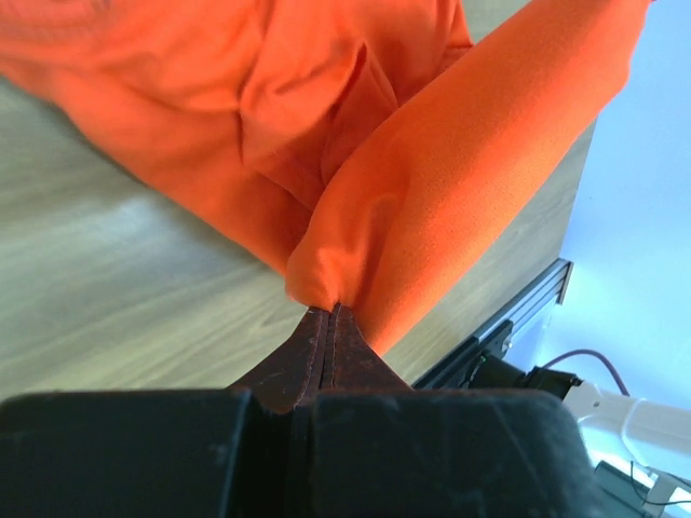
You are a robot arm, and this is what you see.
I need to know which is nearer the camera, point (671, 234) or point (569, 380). Point (569, 380)
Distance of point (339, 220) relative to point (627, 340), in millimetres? About 757 mm
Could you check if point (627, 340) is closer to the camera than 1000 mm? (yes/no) Yes
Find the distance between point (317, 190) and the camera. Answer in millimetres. About 235 mm
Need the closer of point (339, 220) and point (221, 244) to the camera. Point (339, 220)
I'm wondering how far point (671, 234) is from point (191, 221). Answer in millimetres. About 680 mm
